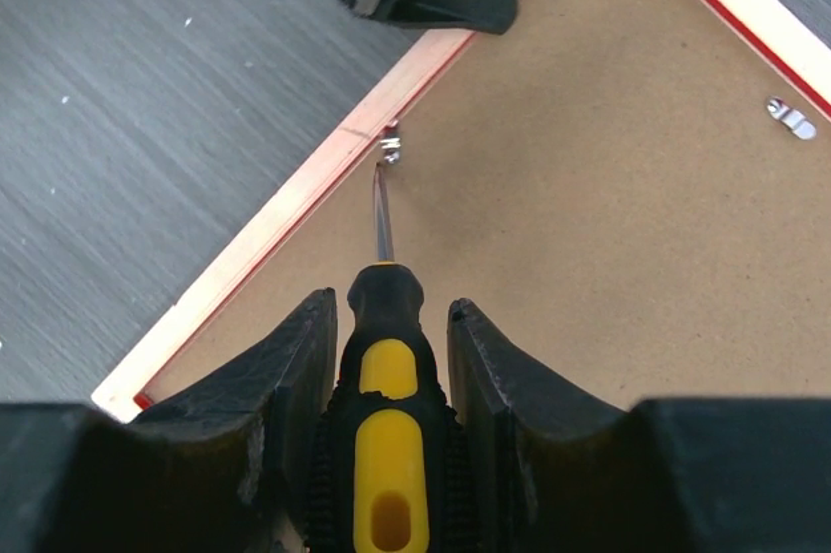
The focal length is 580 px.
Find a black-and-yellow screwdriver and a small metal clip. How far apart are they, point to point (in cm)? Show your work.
Black-and-yellow screwdriver: at (388, 469), depth ≈ 10.0 cm
Small metal clip: at (781, 110), depth ≈ 24.5 cm
Difference in the image plane ≈ 19.1 cm
Depth difference = 24.5 - 10.0 = 14.5 cm
Total distance = sqrt(difference in the image plane^2 + depth difference^2) = sqrt(19.1^2 + 14.5^2) = 24.0 cm
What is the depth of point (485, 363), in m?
0.098
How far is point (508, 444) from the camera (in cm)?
7.3
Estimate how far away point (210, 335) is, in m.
0.275
